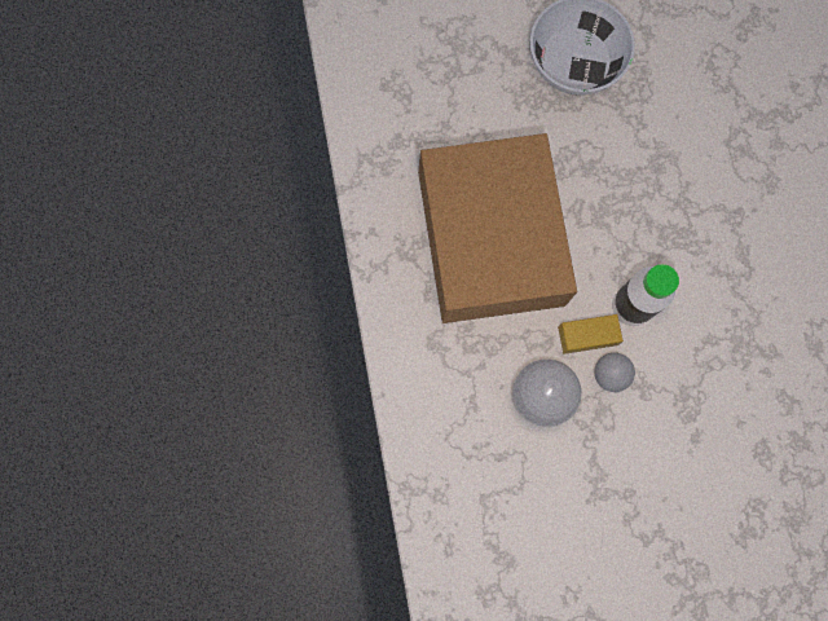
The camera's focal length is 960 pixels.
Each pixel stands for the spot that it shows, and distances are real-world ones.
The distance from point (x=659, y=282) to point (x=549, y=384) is 13.9 centimeters.
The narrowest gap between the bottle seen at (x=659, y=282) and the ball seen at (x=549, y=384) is 8.1 centimeters.
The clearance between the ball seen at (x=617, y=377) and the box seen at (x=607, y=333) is 0.9 centimeters.
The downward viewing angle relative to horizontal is 77°.
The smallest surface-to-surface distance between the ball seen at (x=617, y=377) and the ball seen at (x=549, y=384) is 2.2 centimeters.
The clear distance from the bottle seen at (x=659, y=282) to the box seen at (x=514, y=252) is 4.8 centimeters.
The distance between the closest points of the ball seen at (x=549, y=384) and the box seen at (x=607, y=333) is 1.7 centimeters.
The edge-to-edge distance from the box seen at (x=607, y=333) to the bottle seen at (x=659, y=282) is 0.4 centimeters.
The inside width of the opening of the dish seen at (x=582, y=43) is 10.5 centimeters.
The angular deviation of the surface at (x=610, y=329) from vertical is 90°.
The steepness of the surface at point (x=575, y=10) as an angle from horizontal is 68°.
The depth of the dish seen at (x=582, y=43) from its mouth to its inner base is 3.6 centimeters.
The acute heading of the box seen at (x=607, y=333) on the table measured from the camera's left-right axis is 9°.
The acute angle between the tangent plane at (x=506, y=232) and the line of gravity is 90°.
